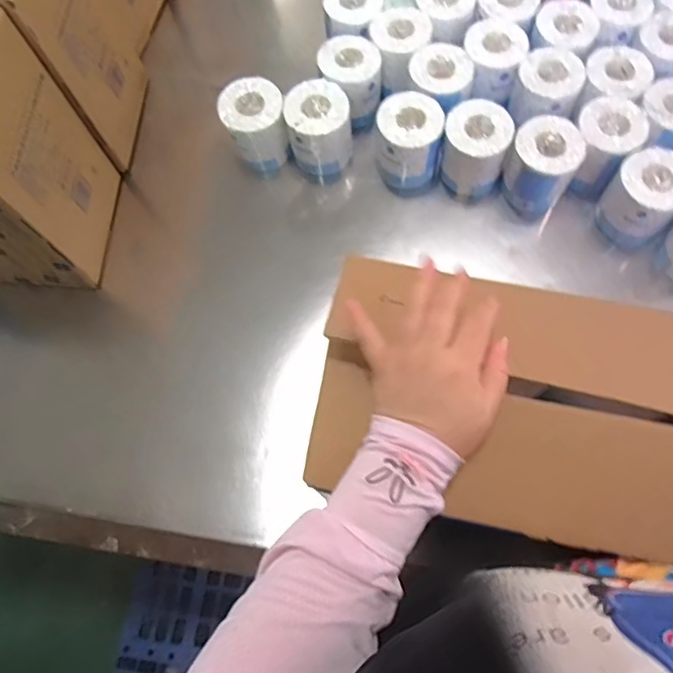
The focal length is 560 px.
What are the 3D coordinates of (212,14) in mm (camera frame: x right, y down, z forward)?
(-261, -679, 1173)

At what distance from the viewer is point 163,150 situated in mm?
1050

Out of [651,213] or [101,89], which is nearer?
[651,213]

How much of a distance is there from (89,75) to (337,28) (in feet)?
1.29

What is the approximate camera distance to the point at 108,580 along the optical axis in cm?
126.9

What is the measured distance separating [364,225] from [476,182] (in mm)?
187

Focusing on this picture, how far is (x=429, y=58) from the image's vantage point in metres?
0.85

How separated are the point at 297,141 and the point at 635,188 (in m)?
0.49

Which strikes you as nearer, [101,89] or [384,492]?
[384,492]

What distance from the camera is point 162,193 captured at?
1.04 metres

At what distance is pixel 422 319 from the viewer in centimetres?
39.6

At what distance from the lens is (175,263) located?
42.00 inches

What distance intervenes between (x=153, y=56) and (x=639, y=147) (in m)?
0.85

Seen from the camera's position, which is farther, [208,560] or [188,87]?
[188,87]

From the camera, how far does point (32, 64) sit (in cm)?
69.8

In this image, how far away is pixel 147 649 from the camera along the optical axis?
124.3 cm

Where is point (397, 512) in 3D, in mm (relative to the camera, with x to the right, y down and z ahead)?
(40, 116, 371)

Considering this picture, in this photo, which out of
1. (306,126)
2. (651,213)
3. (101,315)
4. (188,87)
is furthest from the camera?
(188,87)

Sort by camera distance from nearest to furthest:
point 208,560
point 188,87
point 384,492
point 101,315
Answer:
point 384,492
point 208,560
point 101,315
point 188,87

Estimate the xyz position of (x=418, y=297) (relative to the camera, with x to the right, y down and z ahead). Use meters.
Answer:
(0.060, -0.029, 0.401)

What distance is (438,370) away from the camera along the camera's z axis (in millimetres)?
393

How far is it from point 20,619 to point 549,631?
67.03 inches

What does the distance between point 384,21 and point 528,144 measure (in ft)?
1.08
